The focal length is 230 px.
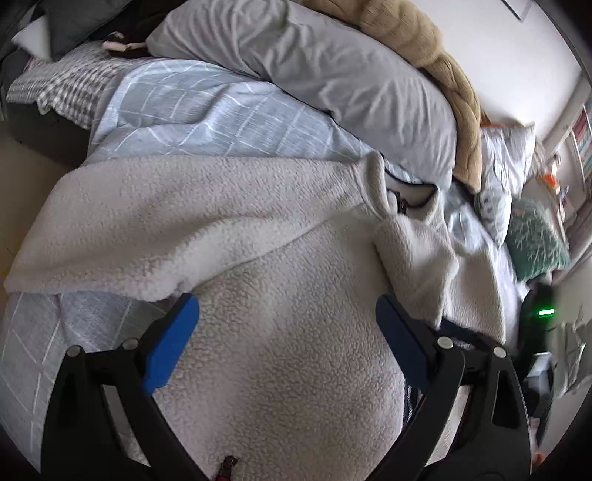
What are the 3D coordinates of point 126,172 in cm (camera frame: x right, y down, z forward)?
(-18.1, -7.5, 20.6)

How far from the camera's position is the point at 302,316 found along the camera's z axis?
0.194 m

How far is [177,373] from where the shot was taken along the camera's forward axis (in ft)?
0.429

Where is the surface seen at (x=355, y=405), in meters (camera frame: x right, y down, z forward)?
(0.062, 0.150, 0.159)

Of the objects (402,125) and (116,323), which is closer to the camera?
(116,323)

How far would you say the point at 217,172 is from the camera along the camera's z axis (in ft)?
0.836

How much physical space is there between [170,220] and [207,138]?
0.154m

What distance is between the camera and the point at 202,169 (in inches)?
9.76

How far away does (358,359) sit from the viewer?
0.609 feet

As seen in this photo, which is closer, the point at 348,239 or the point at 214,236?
the point at 214,236

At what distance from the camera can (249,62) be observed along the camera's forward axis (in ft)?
1.152

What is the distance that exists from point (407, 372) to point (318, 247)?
181mm

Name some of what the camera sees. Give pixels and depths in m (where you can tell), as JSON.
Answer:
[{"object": "grey pillow", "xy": [318, 63], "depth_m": 0.329}, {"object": "tan blanket", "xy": [418, 41]}, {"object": "bed", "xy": [207, 122], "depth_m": 0.291}, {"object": "big cream fleece jacket", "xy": [281, 333], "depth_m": 0.179}]

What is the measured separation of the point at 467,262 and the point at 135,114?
631 millimetres

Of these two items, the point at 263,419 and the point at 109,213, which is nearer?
the point at 263,419

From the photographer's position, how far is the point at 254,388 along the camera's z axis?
5.72 inches

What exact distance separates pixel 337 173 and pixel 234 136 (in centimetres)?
16.0

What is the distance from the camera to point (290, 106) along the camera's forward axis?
36.8 centimetres
